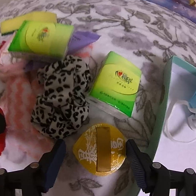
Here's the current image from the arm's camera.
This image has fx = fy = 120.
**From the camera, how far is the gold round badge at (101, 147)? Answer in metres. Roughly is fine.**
0.10

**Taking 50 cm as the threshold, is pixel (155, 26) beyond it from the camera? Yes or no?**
No.

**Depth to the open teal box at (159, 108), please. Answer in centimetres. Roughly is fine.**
13

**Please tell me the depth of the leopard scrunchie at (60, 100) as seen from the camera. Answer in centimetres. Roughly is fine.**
10

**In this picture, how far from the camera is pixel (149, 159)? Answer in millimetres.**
78

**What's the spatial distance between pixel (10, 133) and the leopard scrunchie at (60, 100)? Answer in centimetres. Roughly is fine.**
8

